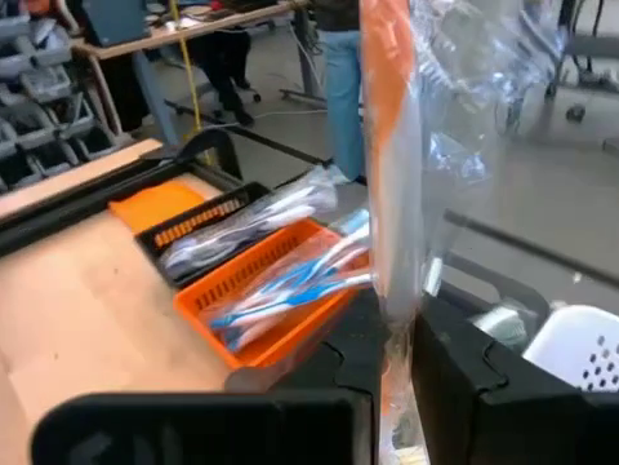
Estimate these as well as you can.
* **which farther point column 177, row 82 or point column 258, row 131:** point column 177, row 82
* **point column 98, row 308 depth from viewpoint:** 0.46 m
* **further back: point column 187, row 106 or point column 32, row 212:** point column 187, row 106
